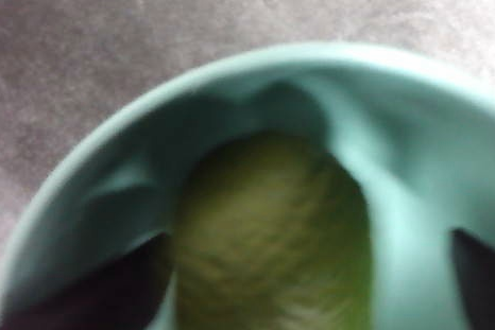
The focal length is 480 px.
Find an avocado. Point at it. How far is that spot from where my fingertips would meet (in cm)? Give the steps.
Where the fingertips would meet: pixel (313, 243), depth ~ 12.3 cm
Avocado: pixel (270, 260), depth ~ 10.0 cm
Forward = object depth - fingertip depth = 10.0 - 12.3 = -2.3 cm
Right of the fingertips ~ -0.9 cm
Down from the fingertips ~ -0.2 cm
Straight-line distance = sqrt(forward**2 + right**2 + down**2) = sqrt((-2.3)**2 + (-0.9)**2 + (-0.2)**2) = 2.5 cm
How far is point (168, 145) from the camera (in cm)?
11.3
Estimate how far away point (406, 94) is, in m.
0.11
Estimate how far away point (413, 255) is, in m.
0.12
